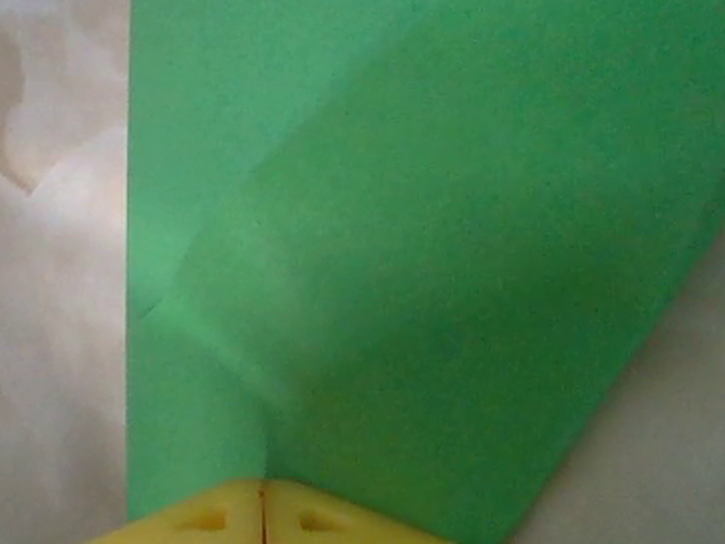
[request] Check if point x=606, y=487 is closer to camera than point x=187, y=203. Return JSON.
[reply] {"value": true}
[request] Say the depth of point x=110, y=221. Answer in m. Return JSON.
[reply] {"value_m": 0.111}
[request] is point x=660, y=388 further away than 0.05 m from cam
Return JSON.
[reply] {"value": true}
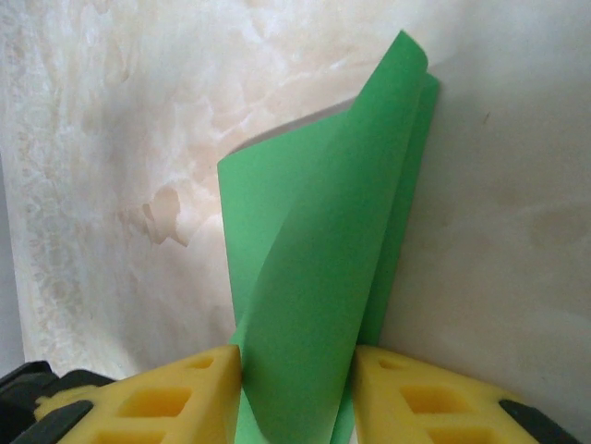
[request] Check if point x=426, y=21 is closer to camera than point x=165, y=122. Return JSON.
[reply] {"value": true}
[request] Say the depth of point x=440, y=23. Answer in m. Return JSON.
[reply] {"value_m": 0.073}
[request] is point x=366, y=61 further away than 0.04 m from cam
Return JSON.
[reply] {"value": true}
